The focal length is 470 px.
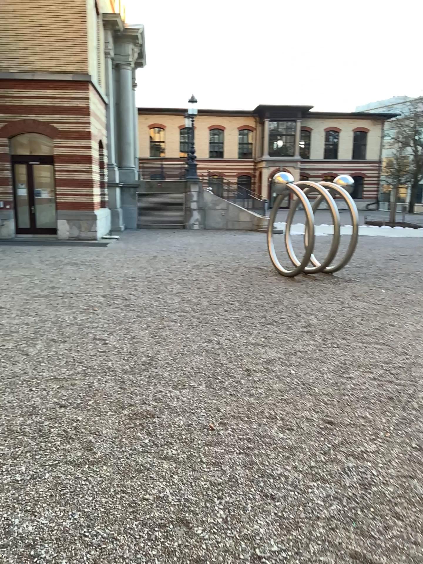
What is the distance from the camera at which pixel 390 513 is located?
2.50 metres

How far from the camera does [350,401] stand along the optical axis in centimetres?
385

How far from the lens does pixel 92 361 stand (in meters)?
4.52

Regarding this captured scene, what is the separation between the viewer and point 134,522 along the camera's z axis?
7.80ft

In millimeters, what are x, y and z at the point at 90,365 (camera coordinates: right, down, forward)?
(-1133, 847, 4406)

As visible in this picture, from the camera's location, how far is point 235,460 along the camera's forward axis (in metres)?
2.94

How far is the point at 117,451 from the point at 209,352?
195 cm

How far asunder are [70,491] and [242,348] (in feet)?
8.70

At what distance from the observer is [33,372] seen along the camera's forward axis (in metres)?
4.20

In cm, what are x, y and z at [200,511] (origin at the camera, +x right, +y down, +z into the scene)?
(-5, 124, 247)

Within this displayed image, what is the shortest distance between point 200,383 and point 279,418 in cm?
86

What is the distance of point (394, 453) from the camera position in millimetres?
3068

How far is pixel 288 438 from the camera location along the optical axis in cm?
323

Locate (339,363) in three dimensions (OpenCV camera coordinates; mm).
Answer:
(1281, 873, 4656)

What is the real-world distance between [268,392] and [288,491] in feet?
4.36

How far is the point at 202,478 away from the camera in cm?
275

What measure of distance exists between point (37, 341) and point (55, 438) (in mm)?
2049
